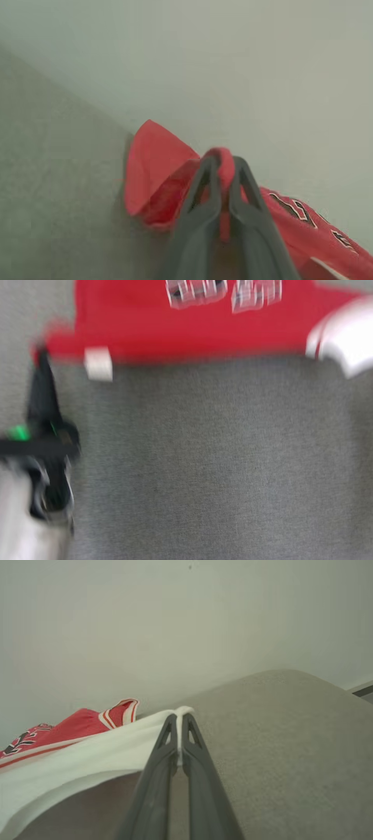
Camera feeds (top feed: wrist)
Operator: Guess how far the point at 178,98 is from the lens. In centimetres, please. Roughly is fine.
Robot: I'd estimate 44 cm.
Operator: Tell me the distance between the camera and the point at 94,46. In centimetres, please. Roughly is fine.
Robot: 40 cm from the camera.
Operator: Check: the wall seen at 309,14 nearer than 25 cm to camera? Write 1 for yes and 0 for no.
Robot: 0
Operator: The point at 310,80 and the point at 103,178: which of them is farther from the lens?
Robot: The farther one is the point at 310,80.
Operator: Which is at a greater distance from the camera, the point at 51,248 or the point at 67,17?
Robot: The point at 67,17 is the more distant one.
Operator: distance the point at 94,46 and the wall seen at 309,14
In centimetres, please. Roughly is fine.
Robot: The distance is about 28 cm.
